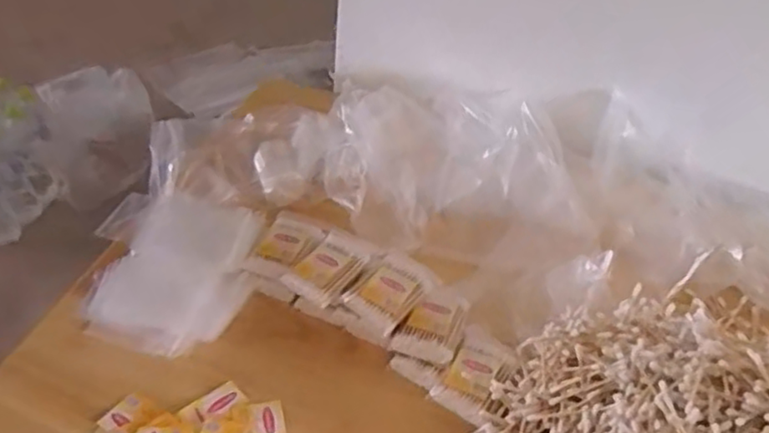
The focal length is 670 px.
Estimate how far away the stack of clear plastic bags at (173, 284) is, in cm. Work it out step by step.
Edge pixels: (231, 207), (137, 350)
Real size ≈ 17.4 cm
Apparent size = √((231 − 137)² + (350 − 207)²) = 171 px
Distance = focal length × real size ÷ apparent size = 670 × 17.4 ÷ 171 = 68.2 cm
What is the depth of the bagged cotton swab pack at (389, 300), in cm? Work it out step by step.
Edge pixels: (417, 262), (363, 319)
Real size ≈ 7.6 cm
Apparent size = √((417 − 363)² + (319 − 262)²) = 79 px
Distance = focal length × real size ÷ apparent size = 670 × 7.6 ÷ 79 = 64.5 cm
